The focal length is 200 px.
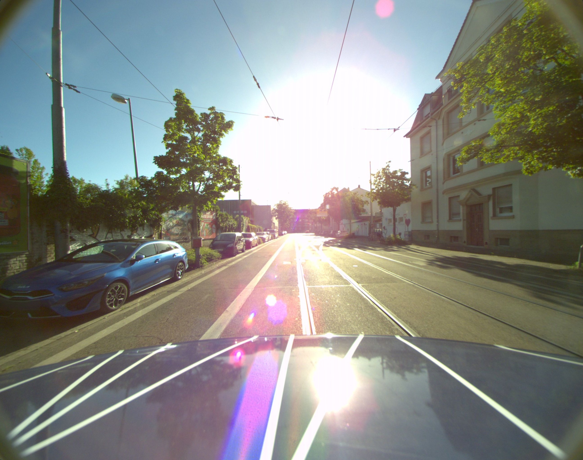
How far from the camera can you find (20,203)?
5.81 meters

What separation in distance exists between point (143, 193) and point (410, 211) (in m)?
22.8

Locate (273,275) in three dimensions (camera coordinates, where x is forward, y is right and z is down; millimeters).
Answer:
(7795, -724, 1652)

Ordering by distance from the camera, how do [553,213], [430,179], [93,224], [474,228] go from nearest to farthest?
[93,224]
[553,213]
[474,228]
[430,179]

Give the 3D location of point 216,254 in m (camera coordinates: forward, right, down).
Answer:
(11.84, -4.43, 1.28)

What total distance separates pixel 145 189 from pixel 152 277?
5.30 meters

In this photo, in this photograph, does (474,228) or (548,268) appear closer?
(548,268)

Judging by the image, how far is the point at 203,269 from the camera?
9238mm

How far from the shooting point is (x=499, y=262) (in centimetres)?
1004

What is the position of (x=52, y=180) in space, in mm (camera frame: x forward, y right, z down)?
(6297, -7397, -1596)

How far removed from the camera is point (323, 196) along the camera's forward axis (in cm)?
4431

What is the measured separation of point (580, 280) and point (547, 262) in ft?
10.5

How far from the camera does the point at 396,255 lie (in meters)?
13.2

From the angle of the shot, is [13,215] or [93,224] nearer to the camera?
[13,215]

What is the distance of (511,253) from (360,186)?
48.6m

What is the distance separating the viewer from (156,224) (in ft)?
36.9

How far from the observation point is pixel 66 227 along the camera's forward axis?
21.6 ft

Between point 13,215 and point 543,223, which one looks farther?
point 543,223

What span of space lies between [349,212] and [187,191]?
89.0ft

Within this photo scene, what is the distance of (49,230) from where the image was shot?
642 cm

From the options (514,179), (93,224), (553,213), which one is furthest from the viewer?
(514,179)

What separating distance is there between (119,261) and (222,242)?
8233 mm

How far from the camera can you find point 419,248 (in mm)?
17128
